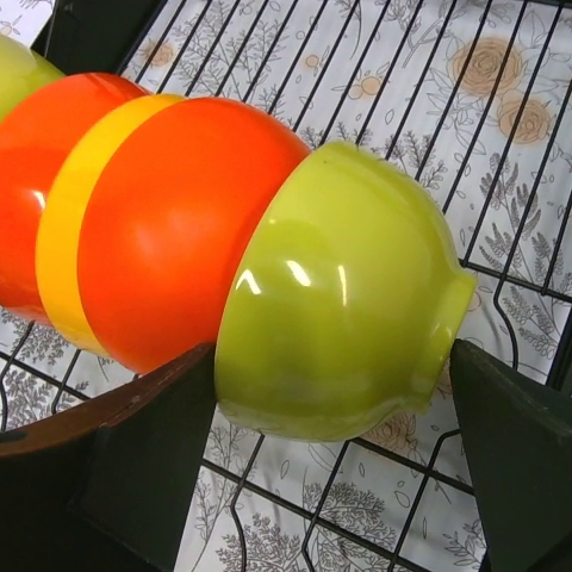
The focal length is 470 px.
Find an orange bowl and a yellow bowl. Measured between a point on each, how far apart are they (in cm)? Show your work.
Orange bowl: at (184, 193), depth ≈ 13.2 cm
Yellow bowl: at (353, 291), depth ≈ 12.1 cm
Gap across the image ≈ 5.5 cm
Depth gap = 13.2 - 12.1 = 1.1 cm
Distance = sqrt(gap across the image^2 + depth gap^2) = sqrt(5.5^2 + 1.1^2) = 5.6 cm
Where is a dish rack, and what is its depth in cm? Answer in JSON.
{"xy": [95, 35], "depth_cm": 25.2}
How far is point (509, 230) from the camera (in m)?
0.235
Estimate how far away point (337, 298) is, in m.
0.121
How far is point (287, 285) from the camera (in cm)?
12.0
